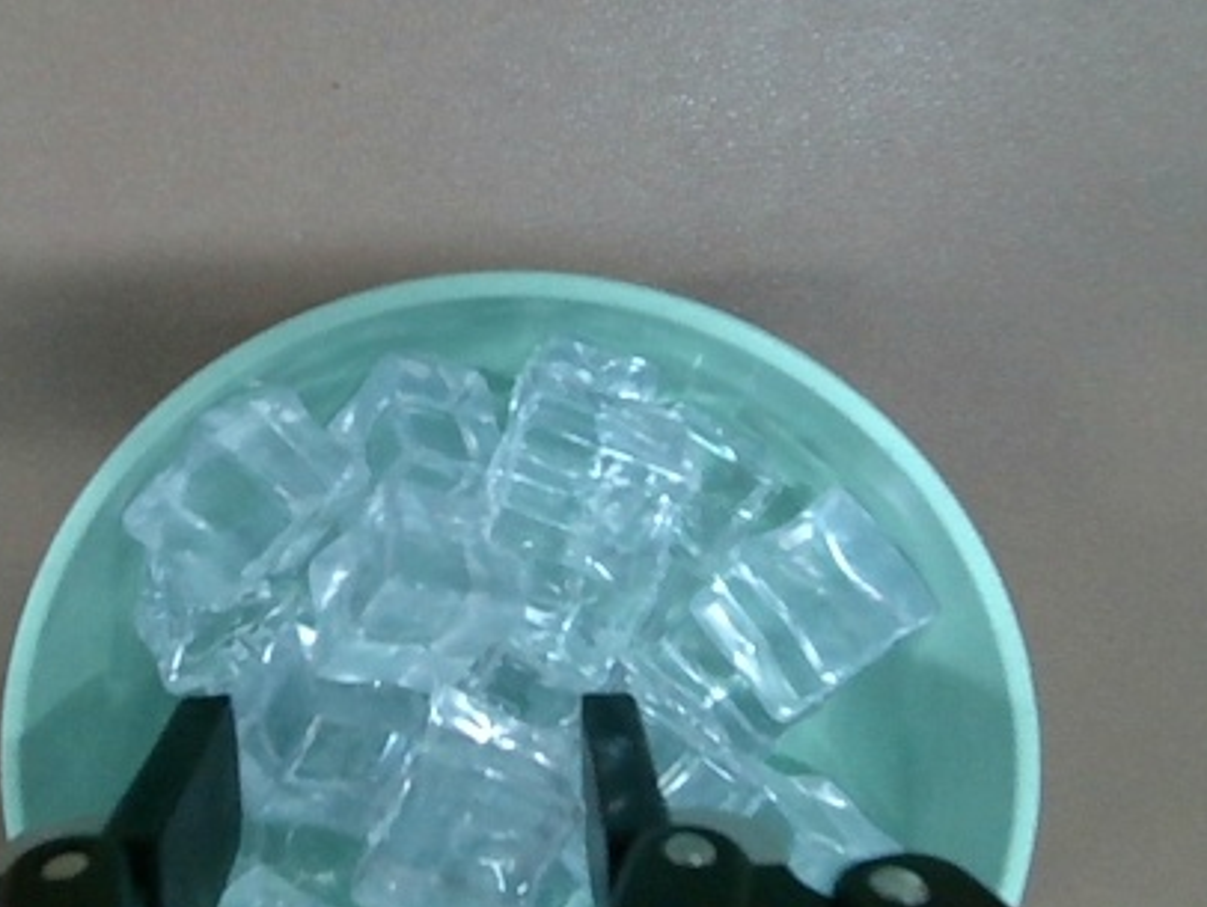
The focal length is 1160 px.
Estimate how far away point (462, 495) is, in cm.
16.0
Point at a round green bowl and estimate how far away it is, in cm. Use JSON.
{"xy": [932, 738], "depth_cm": 15.7}
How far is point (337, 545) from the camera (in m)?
0.161
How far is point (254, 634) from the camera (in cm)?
16.3
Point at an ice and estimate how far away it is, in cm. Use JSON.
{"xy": [414, 596], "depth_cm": 16.1}
